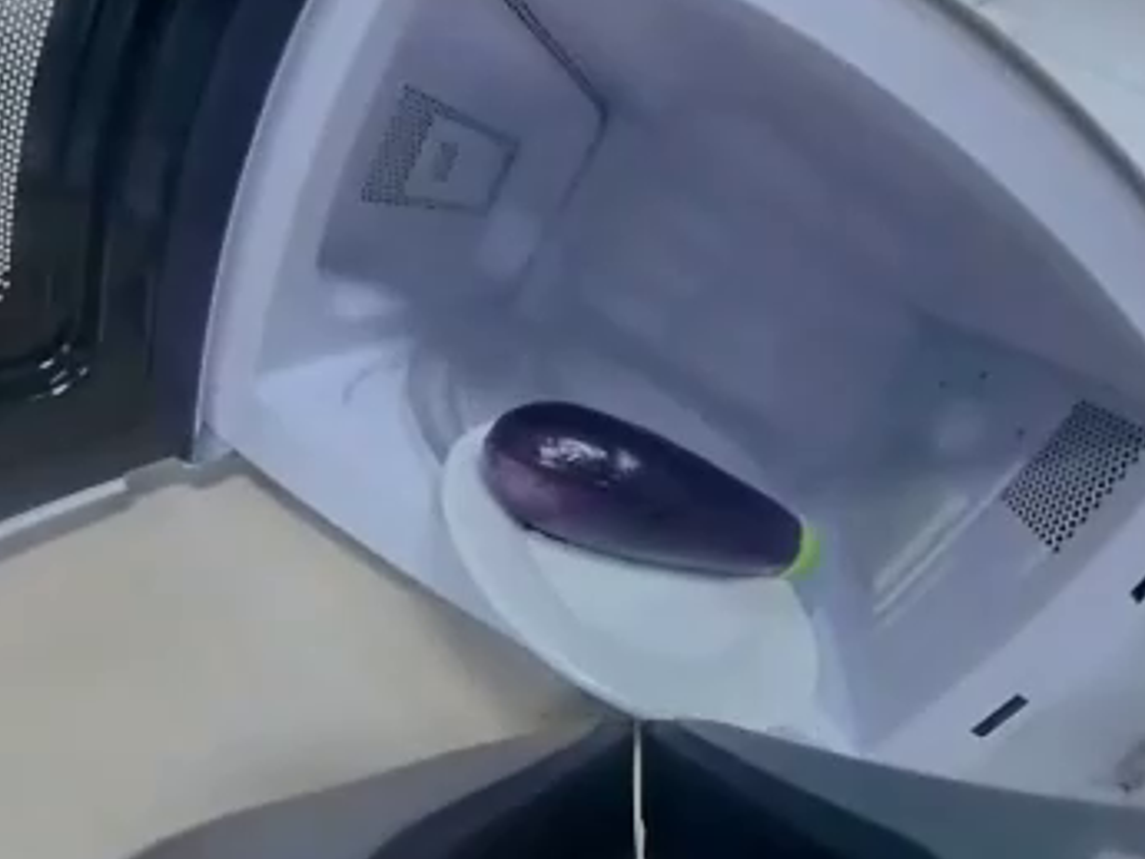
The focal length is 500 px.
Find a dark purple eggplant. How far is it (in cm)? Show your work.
Position in the image: (645, 492)
Opposite edges: (620, 563), (666, 438)
Size in pixels = √((666 - 620)² + (563 - 438)²) = 133 px
True size ≈ 4.2 cm
Distance from the camera = focal length × true size / size in pixels = 500 × 4.2 / 133 = 15.8 cm
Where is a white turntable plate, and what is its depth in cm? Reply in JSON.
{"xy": [652, 631], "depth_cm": 14.7}
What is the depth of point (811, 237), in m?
0.328
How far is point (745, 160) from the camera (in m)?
0.297
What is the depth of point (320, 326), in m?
0.179
